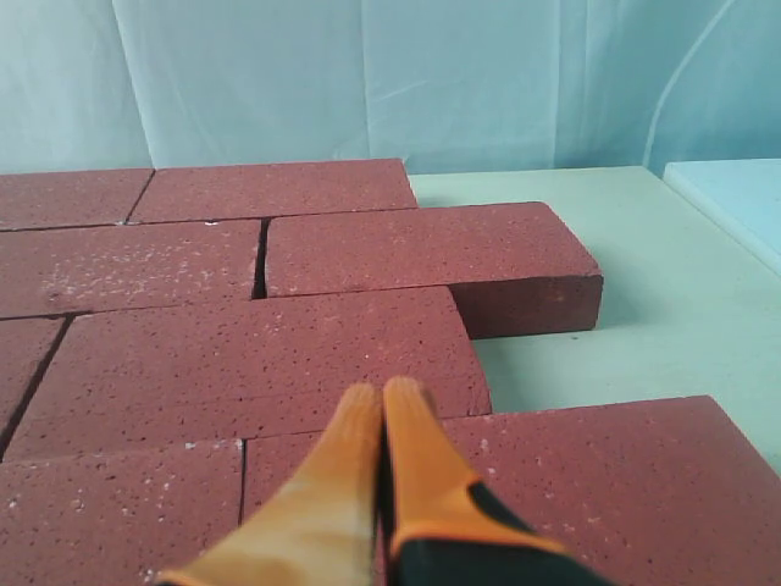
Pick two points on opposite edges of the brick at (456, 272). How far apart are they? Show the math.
Physical size ~ 22.8 cm
Endpoints: (267, 284), (595, 264)
Size in the image = sqrt((595 - 267)**2 + (284 - 264)**2) = 329 px
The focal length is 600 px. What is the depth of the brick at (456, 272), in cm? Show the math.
Depth = focal length * physical size / size in the image = 600 * 22.8 / 329 = 41.6 cm
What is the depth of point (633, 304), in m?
0.470
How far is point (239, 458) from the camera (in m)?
0.277
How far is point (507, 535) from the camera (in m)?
0.069
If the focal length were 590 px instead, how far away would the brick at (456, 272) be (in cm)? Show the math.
Depth = focal length * physical size / size in the image = 590 * 22.8 / 329 = 40.9 cm
